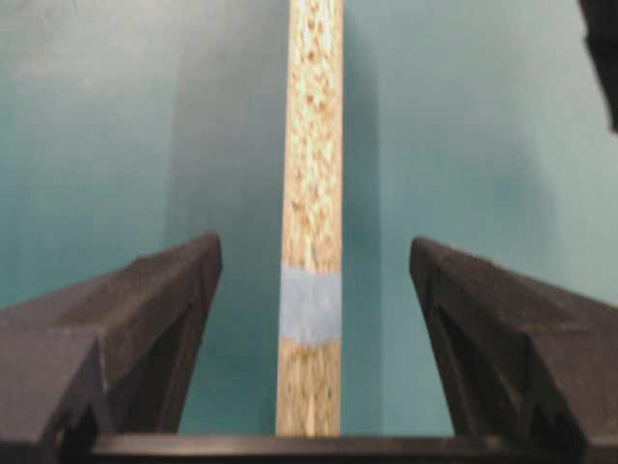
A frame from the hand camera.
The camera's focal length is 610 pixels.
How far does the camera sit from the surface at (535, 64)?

roughly 0.238 m

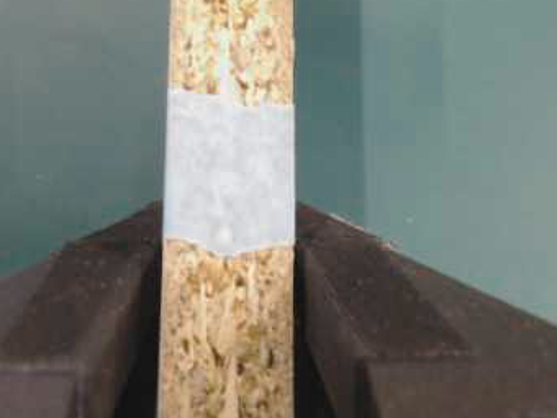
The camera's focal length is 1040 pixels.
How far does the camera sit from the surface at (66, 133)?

roughly 0.178 m

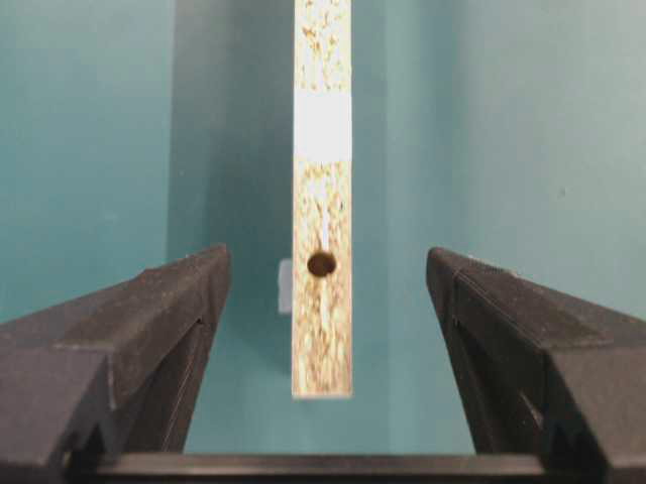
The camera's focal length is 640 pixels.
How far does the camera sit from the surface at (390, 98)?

roughly 0.231 m

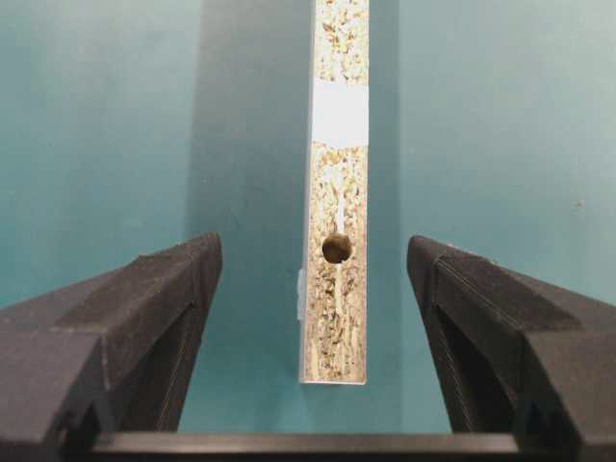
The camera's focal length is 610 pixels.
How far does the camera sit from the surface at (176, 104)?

roughly 0.224 m

